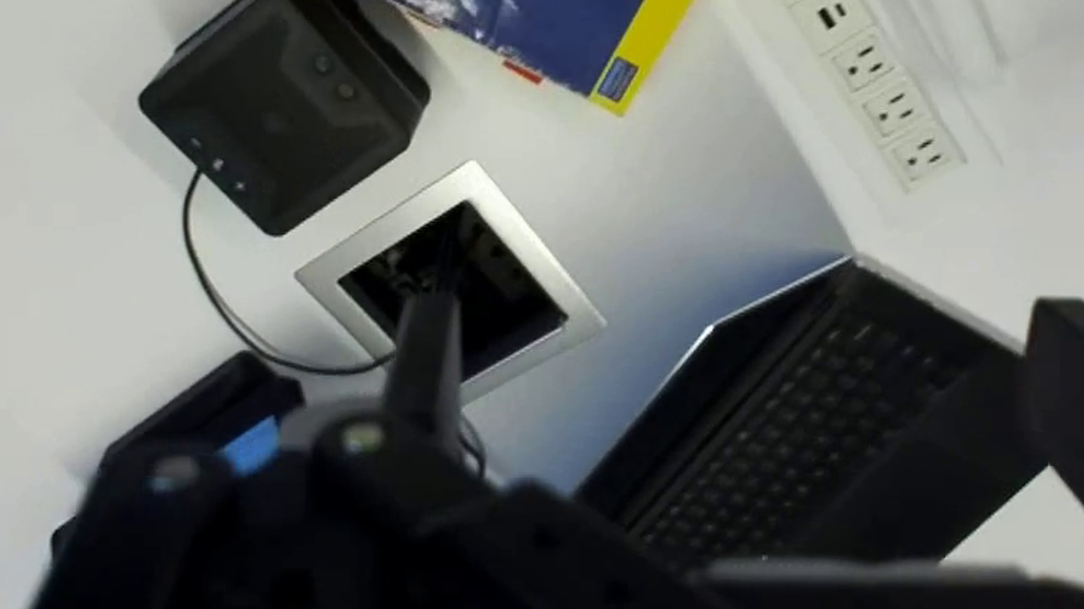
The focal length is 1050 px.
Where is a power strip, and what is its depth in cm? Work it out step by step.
Pixel: (880, 119)
Edges: (776, 101), (908, 15)
Size in the image = sqrt((908 - 776)^2 + (101 - 15)^2) = 158 px
Actual size ≈ 9.5 cm
Distance from the camera = focal length * actual size / size in the image = 1050 * 9.5 / 158 = 63.1 cm
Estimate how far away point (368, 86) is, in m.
0.612
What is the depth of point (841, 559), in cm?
87.4
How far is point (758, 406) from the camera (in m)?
0.795
